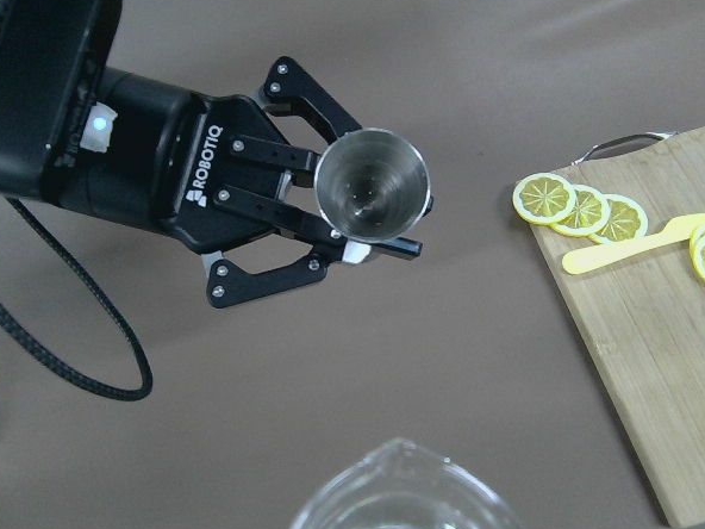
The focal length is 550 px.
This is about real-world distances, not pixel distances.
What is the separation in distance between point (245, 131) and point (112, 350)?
37.3cm

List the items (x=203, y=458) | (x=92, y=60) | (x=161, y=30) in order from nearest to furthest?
1. (x=92, y=60)
2. (x=203, y=458)
3. (x=161, y=30)

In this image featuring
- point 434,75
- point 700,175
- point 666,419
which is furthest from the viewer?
point 434,75

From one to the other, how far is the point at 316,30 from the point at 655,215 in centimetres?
46.9

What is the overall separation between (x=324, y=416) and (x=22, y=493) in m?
0.29

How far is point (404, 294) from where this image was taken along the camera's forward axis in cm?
54.0

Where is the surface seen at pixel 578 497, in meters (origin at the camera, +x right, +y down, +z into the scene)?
(0.181, 0.187, 0.443)

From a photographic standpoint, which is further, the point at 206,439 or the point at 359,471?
the point at 206,439

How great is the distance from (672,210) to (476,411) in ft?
0.88

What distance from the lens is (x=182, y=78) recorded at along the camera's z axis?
2.353 ft

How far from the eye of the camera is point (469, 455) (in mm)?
467

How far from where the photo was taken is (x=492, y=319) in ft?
1.70

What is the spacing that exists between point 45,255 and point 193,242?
1.445ft

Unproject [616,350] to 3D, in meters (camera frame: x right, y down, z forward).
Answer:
(0.226, 0.074, 0.474)

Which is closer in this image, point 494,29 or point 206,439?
point 206,439

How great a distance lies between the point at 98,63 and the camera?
0.22 metres

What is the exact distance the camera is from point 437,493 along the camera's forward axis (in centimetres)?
45.0

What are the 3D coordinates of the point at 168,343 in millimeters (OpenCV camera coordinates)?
(-184, 79, 549)

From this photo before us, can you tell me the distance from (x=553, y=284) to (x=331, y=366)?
8.81 inches

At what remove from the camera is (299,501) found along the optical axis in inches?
18.43

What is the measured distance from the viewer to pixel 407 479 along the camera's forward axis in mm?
458

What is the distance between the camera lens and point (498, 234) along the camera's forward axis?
1.824ft
